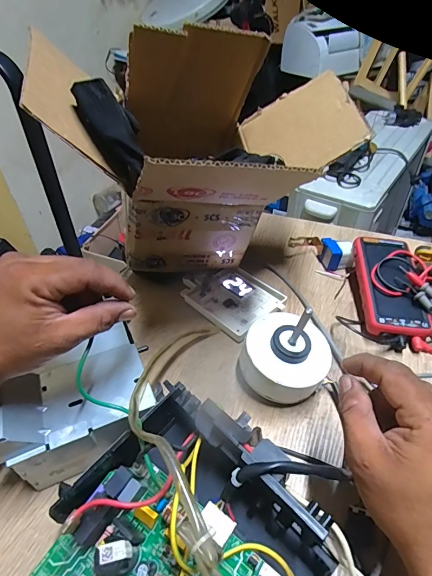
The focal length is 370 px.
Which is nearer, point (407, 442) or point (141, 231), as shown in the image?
point (407, 442)

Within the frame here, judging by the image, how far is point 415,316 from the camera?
17.23 inches

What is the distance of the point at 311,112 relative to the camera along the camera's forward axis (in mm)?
430

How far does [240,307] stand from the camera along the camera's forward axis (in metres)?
0.482

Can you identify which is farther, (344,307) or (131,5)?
(131,5)

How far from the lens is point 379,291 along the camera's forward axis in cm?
45.8

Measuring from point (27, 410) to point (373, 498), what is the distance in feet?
0.910

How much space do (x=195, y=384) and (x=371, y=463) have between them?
21.5 centimetres

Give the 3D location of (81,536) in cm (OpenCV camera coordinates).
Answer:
(-9.4, 17.4, 25.7)

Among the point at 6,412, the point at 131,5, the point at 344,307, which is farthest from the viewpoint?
the point at 131,5

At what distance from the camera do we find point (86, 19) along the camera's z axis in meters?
1.483

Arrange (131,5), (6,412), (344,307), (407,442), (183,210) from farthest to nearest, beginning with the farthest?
(131,5), (344,307), (183,210), (6,412), (407,442)

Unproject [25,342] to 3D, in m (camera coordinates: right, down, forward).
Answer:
(-0.136, 0.039, 0.262)

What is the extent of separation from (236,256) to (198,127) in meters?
0.179

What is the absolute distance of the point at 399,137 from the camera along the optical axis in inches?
50.07

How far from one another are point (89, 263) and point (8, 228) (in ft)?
4.591

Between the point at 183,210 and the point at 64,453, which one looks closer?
the point at 64,453

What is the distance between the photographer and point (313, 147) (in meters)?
0.408

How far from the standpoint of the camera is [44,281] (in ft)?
0.854

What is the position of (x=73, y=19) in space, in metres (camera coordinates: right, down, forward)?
(-0.553, -1.046, 1.431)

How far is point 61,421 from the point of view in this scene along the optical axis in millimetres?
320

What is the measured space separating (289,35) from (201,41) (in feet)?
5.369

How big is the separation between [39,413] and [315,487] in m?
0.255
